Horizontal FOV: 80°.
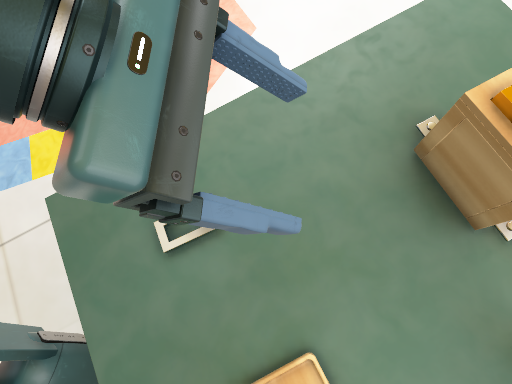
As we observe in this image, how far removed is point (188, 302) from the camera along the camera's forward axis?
0.314m

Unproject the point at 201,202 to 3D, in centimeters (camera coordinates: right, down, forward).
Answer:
(-2.6, 0.5, 14.6)

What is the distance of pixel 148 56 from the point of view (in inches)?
4.95

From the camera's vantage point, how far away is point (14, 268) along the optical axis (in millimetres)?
1275

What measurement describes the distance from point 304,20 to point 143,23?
153.9 cm

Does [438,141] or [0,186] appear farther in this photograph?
[0,186]

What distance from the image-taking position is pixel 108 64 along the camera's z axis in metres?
0.115

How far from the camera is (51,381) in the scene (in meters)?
0.461

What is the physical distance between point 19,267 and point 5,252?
102 mm

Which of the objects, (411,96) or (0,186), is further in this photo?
(0,186)

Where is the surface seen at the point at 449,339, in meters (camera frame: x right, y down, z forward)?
(0.176, 0.134, 0.277)

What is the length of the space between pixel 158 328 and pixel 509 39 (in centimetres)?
50.5

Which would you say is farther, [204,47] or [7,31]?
[204,47]

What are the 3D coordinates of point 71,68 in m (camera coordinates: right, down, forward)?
(-0.064, -0.043, 0.105)

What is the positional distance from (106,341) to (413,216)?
33.9 cm

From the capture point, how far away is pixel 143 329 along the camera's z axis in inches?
12.28

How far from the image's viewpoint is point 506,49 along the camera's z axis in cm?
34.9

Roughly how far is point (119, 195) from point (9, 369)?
53.6cm

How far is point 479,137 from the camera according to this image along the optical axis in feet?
0.779

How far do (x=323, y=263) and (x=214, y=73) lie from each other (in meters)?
1.306

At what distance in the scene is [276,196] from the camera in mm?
334

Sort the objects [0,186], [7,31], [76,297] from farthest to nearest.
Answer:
[0,186] → [76,297] → [7,31]

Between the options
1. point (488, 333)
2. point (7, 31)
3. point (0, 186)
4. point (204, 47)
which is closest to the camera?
point (7, 31)
